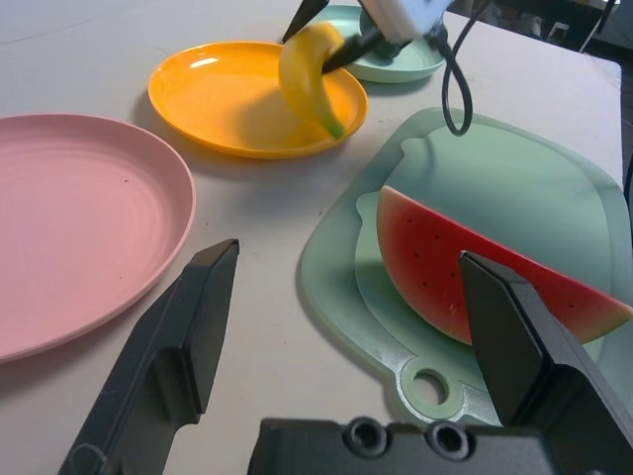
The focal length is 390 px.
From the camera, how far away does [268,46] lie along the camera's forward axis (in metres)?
0.430

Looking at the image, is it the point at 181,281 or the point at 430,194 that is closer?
the point at 181,281

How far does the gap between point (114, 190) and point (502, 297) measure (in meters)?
0.260

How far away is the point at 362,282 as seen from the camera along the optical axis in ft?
0.811

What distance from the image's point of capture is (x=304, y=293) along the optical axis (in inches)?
9.48

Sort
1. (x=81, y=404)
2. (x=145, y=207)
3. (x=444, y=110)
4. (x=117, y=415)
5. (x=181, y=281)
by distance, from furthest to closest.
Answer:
(x=444, y=110), (x=145, y=207), (x=81, y=404), (x=181, y=281), (x=117, y=415)

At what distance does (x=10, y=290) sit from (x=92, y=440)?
0.653ft

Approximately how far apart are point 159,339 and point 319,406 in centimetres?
13.6

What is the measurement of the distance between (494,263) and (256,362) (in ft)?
0.459

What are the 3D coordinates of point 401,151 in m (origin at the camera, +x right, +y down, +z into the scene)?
(0.078, -0.082, 0.362)

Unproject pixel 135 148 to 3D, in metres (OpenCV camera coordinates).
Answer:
(-0.133, -0.067, 0.285)

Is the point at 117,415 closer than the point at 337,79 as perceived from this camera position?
Yes

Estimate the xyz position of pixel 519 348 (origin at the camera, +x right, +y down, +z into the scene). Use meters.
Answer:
(0.046, 0.025, 0.089)

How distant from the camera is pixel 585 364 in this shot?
0.254ft

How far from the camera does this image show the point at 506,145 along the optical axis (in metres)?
0.397

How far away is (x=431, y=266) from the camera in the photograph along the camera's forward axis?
0.214m

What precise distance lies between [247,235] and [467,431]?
221 millimetres

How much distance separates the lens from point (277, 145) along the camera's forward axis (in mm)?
336

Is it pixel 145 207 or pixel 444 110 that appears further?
pixel 444 110

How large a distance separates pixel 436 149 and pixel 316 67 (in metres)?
0.139

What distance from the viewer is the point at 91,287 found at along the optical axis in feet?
0.718

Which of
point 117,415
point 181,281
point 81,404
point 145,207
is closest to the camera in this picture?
point 117,415

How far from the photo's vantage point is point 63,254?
23.2 centimetres
